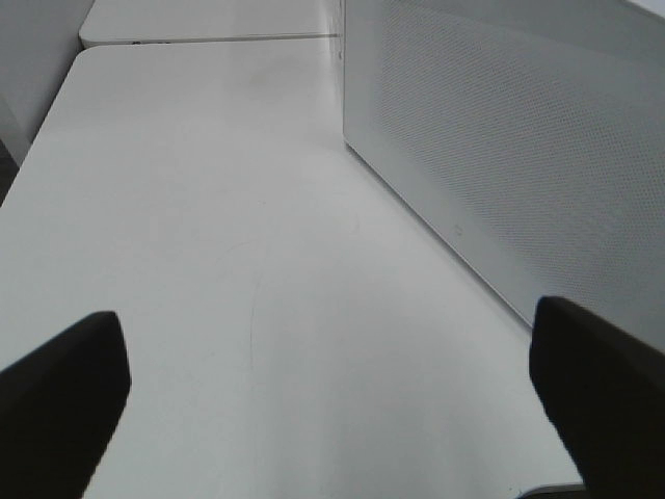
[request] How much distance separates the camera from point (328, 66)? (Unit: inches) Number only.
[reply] 26.3
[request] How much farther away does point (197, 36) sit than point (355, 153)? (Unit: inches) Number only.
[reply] 6.9
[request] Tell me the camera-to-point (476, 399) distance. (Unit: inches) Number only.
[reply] 14.4
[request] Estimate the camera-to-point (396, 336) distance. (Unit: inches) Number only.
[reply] 15.8
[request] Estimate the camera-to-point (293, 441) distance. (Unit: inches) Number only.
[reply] 13.8
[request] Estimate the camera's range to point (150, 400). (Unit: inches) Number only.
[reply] 14.6
